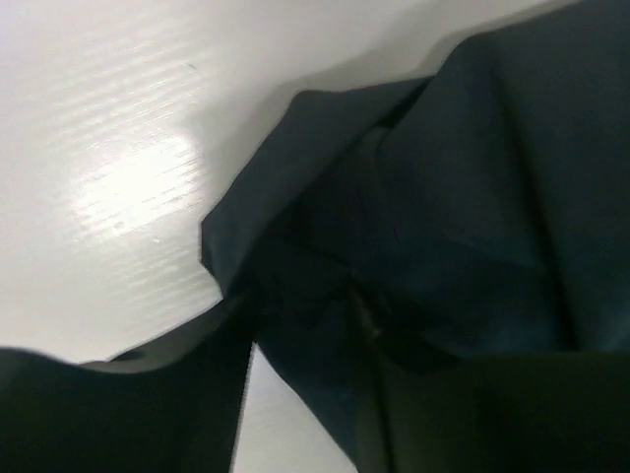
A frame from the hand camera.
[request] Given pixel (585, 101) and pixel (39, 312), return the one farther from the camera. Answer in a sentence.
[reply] Pixel (39, 312), it's more distant.
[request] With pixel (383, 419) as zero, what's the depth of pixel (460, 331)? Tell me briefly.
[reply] By about 67 mm.
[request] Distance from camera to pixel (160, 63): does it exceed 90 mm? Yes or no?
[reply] Yes
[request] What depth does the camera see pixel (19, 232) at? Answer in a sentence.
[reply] The depth is 137 mm.
